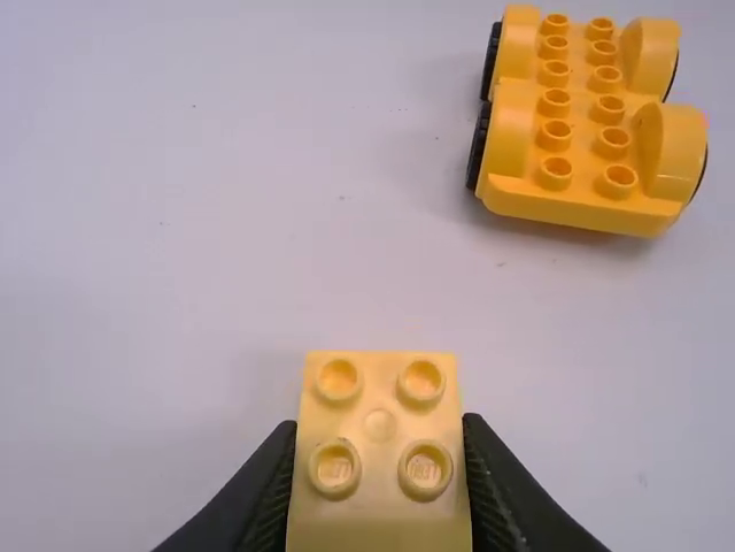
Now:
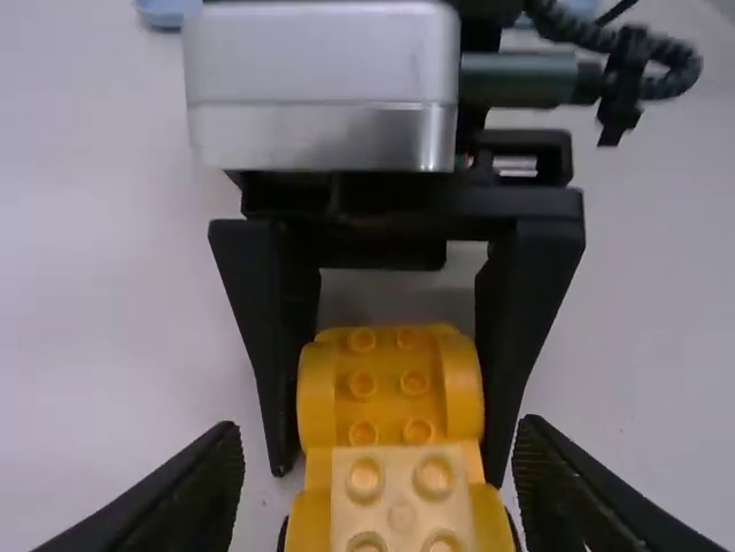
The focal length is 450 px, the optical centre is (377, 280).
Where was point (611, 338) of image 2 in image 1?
out of view
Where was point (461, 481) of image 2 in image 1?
moved
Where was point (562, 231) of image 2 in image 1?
out of view
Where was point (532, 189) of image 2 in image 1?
out of view
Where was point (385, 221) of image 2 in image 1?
out of view
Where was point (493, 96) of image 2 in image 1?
moved
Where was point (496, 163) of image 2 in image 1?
out of view
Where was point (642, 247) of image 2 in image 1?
out of view
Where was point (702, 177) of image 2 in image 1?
out of view
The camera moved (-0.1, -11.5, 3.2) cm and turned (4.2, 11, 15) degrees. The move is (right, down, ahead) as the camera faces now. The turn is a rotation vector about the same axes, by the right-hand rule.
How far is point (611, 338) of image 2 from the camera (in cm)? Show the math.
In image 1: out of view, so can't triangulate
Estimated depth ≈ 17.6 cm
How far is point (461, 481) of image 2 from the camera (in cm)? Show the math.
In image 1: it moved, so can't triangulate
Estimated depth ≈ 10.4 cm
